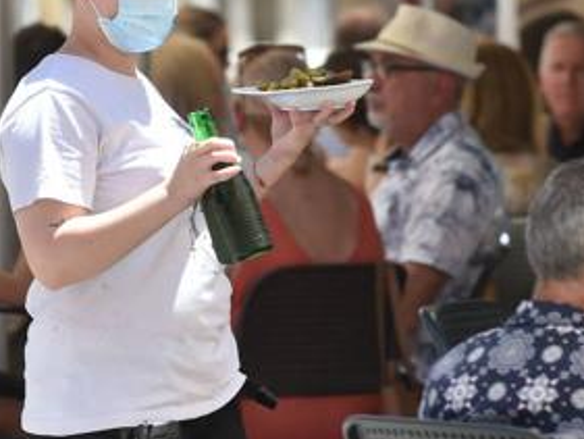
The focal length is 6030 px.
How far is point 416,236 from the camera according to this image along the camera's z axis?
15108 millimetres

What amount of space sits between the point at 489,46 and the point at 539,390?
8.95 metres

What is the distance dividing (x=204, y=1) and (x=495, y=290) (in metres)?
58.0

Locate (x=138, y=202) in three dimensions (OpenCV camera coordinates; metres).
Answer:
(-0.23, -0.02, 8.87)

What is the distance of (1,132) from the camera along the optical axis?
9.13 meters

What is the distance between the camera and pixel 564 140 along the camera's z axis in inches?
745

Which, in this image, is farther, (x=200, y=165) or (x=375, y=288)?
(x=375, y=288)

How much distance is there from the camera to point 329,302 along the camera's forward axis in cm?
1355

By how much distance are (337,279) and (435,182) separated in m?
1.77

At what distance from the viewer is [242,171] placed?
9274mm

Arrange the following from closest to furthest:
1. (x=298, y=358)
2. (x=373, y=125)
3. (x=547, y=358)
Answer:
(x=547, y=358), (x=298, y=358), (x=373, y=125)

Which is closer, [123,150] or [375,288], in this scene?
[123,150]

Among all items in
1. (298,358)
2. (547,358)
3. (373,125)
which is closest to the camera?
(547,358)

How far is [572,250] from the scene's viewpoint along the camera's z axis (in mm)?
8842

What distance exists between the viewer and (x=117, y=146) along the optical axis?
9150 mm

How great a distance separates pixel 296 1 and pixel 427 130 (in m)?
63.4

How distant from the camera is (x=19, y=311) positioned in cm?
1362

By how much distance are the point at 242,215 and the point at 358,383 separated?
4.59 metres

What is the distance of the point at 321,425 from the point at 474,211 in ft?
5.83

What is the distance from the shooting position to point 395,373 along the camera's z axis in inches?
552

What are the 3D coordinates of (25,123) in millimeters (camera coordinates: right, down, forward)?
(-399, -143, 9033)

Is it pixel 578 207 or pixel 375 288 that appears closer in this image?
pixel 578 207

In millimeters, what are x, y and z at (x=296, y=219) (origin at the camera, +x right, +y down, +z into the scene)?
(10, 0, 13805)
